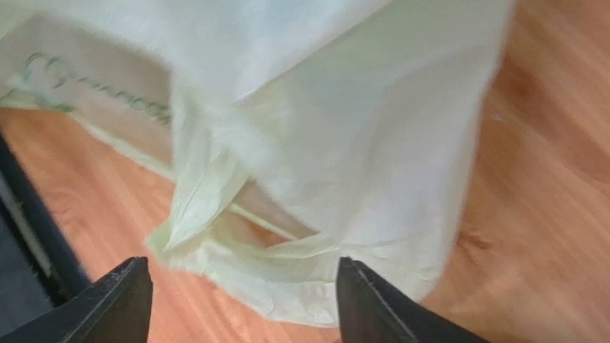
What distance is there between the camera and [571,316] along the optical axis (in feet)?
0.847

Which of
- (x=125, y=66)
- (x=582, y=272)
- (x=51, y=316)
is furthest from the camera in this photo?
(x=125, y=66)

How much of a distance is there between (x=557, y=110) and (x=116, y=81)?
234 mm

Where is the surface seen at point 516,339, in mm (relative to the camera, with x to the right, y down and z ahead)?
(98, 79, 265)

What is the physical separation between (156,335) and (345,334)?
0.756 feet

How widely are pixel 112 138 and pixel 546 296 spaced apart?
0.256 metres

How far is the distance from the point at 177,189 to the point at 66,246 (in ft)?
0.418

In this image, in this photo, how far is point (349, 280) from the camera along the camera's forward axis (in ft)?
0.435

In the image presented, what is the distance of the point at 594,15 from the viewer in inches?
10.32

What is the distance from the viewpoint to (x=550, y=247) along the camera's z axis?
0.263 m

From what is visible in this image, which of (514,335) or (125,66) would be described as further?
(125,66)

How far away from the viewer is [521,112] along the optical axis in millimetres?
270

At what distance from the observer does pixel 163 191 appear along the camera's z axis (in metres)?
0.335

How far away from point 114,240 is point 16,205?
0.309ft

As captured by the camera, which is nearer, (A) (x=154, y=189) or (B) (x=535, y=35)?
(B) (x=535, y=35)

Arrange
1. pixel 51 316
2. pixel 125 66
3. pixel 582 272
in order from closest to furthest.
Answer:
pixel 51 316, pixel 582 272, pixel 125 66

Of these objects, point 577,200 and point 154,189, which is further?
point 154,189

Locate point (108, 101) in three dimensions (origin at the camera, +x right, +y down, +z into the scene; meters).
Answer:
(-0.119, -0.042, 0.326)

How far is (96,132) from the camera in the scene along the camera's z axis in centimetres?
34.1

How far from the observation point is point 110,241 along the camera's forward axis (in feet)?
1.144

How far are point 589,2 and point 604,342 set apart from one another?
151 mm

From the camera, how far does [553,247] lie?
0.262 metres

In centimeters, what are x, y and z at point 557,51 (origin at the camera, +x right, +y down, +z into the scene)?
(11.3, -5.4, 26.6)
